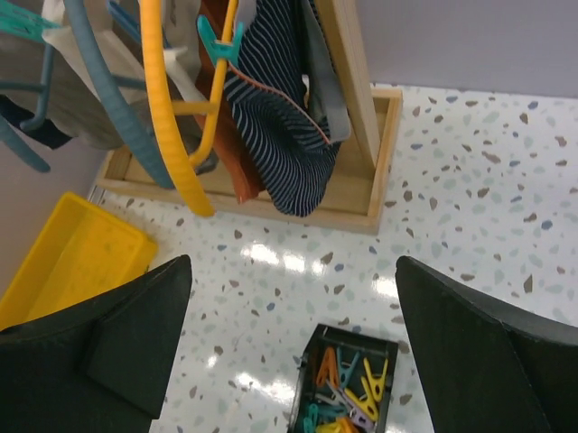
Query: When the yellow clip near (368, 405) is moved to the teal clip near (219, 50), does it go right or left in the photo?
Result: left
Query: Taking the yellow clip near (368, 405) as the starting point, is the teal clip near (219, 50) up or down in the frame?
Result: up
Query: So to get the yellow clip near (368, 405) to the teal clip near (219, 50), are we moving it closer to the camera or farther from the camera?
Result: closer
